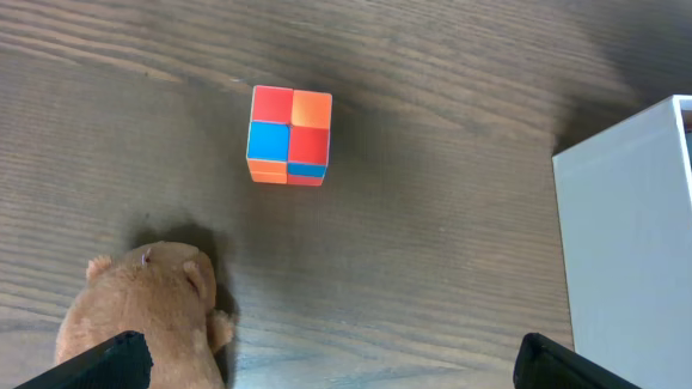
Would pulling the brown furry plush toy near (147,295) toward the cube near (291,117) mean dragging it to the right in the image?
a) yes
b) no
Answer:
a
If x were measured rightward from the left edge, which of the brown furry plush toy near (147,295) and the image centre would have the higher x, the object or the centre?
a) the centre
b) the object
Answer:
a
